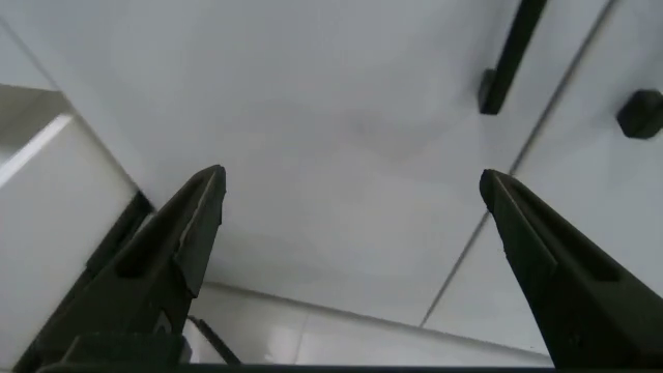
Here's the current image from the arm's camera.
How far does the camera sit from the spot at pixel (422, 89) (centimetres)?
21.9 cm.
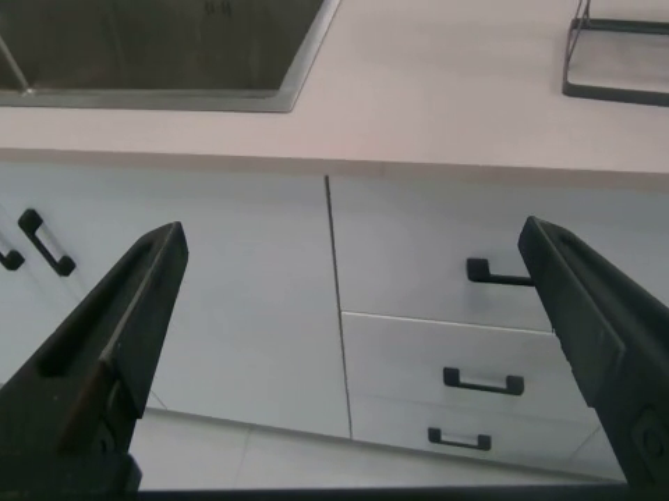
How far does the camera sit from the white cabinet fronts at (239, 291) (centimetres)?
57.2 cm.
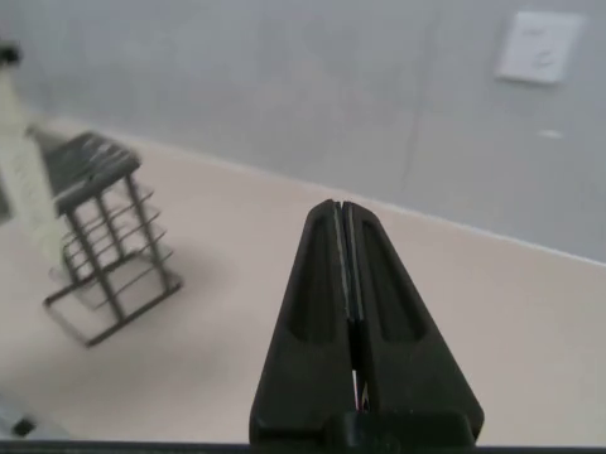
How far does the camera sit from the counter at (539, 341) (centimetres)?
61.2 cm.
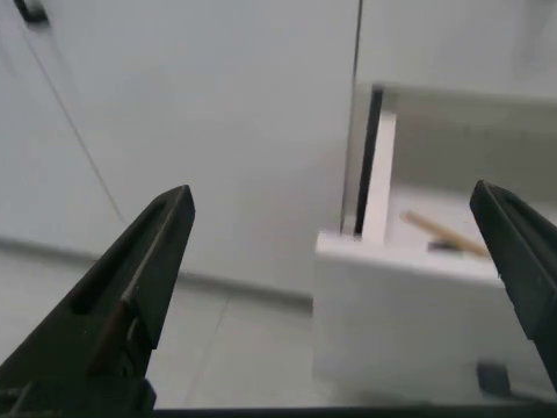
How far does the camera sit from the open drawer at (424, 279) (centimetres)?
23.7 cm.
